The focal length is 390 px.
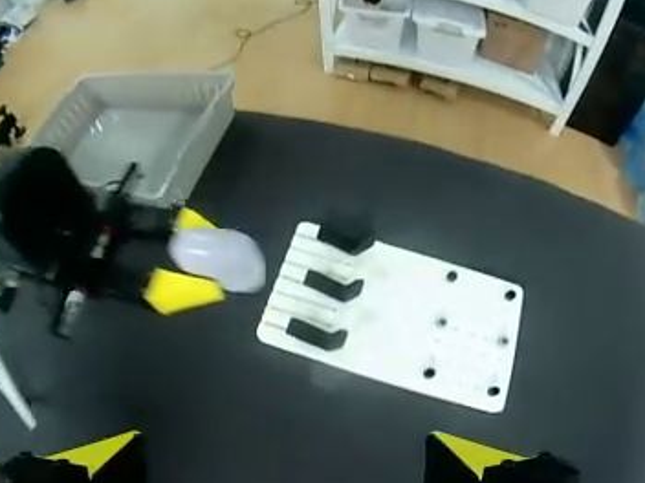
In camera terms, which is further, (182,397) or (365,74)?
(365,74)

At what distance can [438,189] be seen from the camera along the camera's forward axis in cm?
51.7

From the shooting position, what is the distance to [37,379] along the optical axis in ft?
1.304

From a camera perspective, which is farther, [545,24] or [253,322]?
[545,24]

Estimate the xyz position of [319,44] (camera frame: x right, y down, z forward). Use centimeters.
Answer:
(-0.1, -107.9, 191.6)

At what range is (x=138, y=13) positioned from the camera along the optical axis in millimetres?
2343

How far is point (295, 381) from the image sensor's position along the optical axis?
0.401m

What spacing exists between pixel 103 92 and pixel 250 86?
49.35 inches

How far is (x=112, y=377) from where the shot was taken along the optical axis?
40.2 cm

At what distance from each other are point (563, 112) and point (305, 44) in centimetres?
134.2

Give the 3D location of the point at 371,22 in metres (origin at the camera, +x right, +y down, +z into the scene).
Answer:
(0.217, -0.956, 1.477)

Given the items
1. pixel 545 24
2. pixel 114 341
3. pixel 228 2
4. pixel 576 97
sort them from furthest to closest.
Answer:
pixel 228 2, pixel 576 97, pixel 545 24, pixel 114 341

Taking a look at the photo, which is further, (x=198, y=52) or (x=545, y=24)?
(x=198, y=52)

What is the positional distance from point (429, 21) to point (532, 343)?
4.696 ft

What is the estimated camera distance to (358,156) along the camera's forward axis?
54.9 cm

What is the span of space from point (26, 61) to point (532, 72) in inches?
141.67

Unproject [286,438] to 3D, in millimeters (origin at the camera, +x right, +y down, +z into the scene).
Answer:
(-37, 207, 371)

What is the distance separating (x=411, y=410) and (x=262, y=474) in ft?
0.574

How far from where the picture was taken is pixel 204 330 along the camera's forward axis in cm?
43.1

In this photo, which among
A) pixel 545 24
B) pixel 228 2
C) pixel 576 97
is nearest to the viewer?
pixel 545 24

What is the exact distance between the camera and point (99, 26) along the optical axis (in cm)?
234.9

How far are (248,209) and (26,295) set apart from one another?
36.6 centimetres

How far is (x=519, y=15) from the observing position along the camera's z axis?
1178 mm
